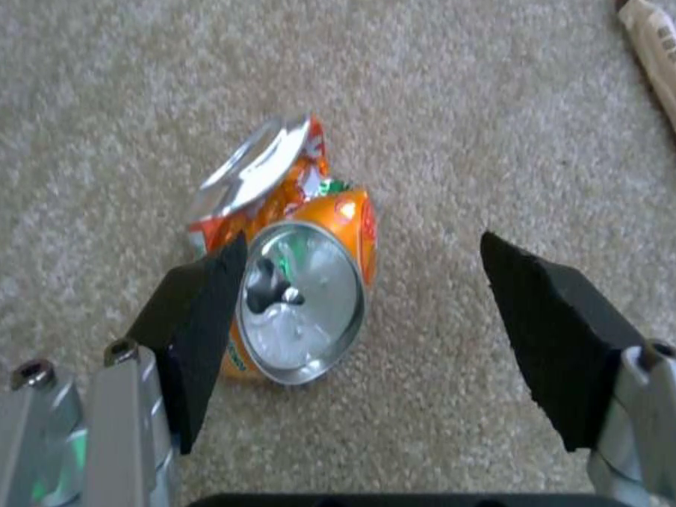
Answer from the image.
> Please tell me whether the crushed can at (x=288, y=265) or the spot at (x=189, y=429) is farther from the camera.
crushed can at (x=288, y=265)
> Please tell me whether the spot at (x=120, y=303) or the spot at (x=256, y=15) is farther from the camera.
spot at (x=256, y=15)
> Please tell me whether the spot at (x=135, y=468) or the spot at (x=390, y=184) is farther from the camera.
spot at (x=390, y=184)
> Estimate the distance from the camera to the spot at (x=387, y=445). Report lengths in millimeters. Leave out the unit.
157
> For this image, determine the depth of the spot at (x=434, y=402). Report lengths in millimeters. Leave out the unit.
162
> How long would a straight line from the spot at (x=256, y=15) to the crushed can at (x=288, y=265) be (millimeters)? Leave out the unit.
153
